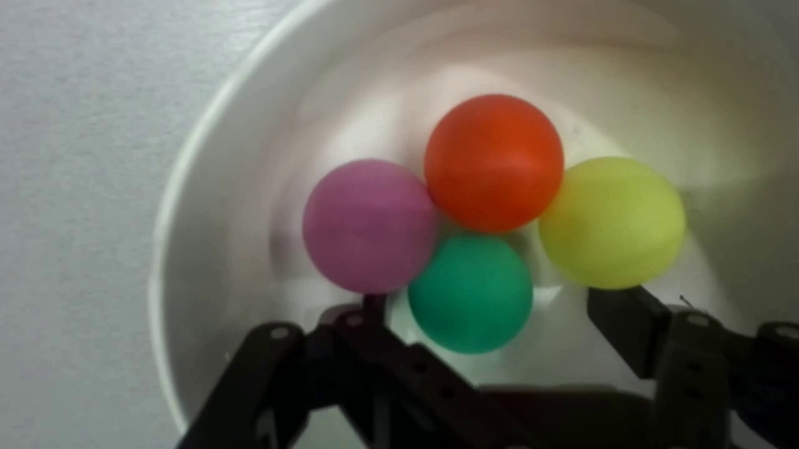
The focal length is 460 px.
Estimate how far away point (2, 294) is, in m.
0.185
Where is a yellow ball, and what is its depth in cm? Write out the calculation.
Location: (612, 228)
Edge pixels: (582, 283), (648, 166)
Size in the image = √((648 - 582)² + (283 - 166)²) = 134 px
Actual size ≈ 3.7 cm
Distance from the camera = focal length × actual size / size in the image = 460 × 3.7 / 134 = 12.7 cm
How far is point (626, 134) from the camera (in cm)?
14.4
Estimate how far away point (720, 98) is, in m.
0.121
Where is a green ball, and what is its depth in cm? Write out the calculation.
Location: (470, 295)
Edge pixels: (437, 343), (511, 248)
Size in the image = √((511 - 437)² + (343 - 248)²) = 120 px
Actual size ≈ 3.7 cm
Distance from the camera = focal length × actual size / size in the image = 460 × 3.7 / 120 = 14.2 cm
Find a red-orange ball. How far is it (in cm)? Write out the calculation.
Location: (495, 148)
Edge pixels: (445, 212), (543, 114)
Size in the image = √((543 - 445)² + (212 - 114)²) = 139 px
Actual size ≈ 3.7 cm
Distance from the camera = focal length × actual size / size in the image = 460 × 3.7 / 139 = 12.2 cm
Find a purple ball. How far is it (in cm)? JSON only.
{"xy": [370, 226], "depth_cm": 12.6}
